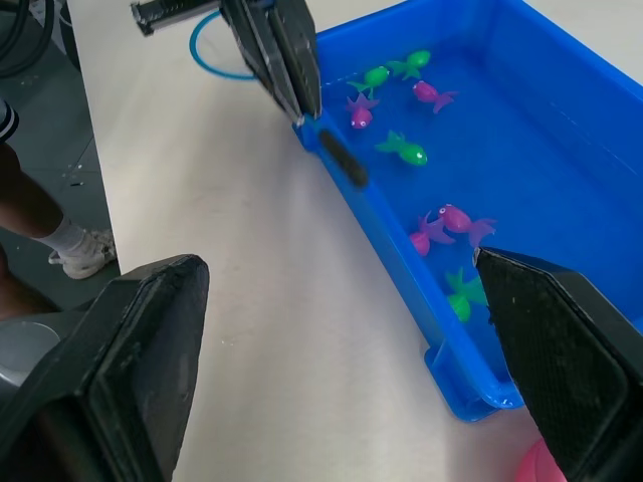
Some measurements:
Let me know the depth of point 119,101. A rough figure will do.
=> 409 millimeters.
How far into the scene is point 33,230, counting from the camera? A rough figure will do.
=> 880 millimeters.
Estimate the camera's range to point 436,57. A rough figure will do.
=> 347 millimeters.
